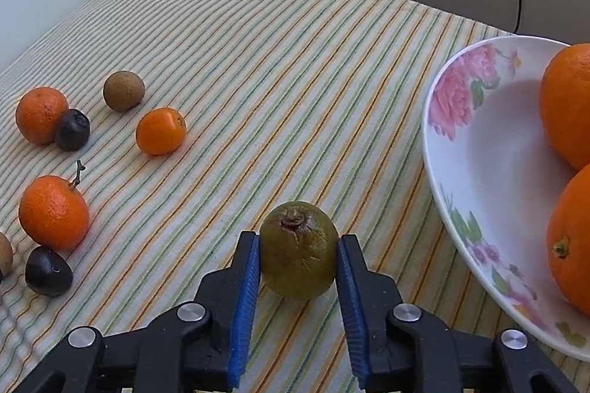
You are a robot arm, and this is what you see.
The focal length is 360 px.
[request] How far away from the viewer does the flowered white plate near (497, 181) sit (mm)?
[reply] Around 146mm.
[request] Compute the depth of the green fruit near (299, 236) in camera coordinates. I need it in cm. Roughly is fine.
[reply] Around 11cm.
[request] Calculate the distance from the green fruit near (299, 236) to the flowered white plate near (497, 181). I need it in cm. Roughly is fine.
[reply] Around 10cm.
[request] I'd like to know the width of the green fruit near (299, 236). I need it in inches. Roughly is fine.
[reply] Around 1in.
